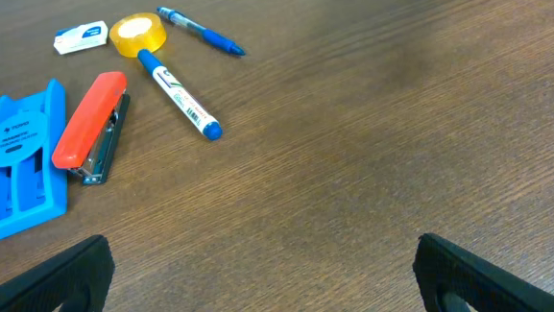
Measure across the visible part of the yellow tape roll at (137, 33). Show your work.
Real size ≈ 5.2 cm
Edge pixels: (114, 44), (162, 25)
Size in pixels = √((162 − 114)² + (44 − 25)²) = 52 px
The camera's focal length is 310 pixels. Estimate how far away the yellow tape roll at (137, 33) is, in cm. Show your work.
Distance = focal length × real size / size in pixels = 310 × 5.2 / 52 = 31.0 cm
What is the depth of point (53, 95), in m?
0.28
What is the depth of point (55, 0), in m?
0.42
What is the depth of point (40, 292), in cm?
6.6
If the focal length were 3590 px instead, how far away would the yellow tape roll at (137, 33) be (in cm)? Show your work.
Distance = focal length × real size / size in pixels = 3590 × 5.2 / 52 = 359.0 cm
